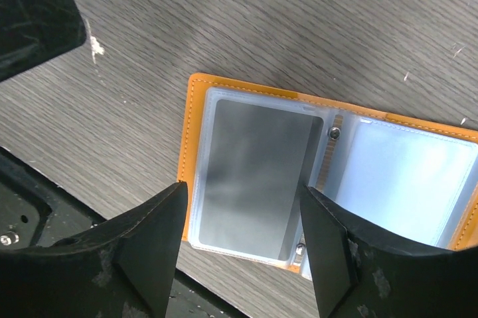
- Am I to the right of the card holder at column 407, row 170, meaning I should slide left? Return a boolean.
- False
